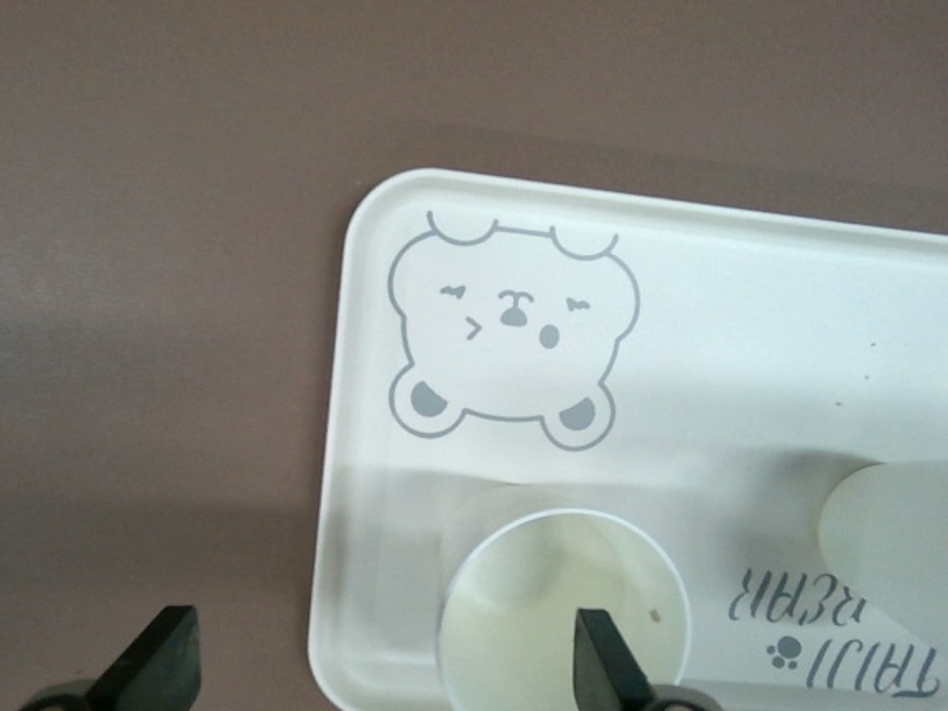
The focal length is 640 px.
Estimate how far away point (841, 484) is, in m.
0.273
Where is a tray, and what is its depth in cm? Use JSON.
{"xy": [687, 369], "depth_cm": 26.7}
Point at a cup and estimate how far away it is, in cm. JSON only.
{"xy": [532, 558], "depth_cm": 26.7}
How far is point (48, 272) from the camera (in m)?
0.248
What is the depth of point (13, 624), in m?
0.256
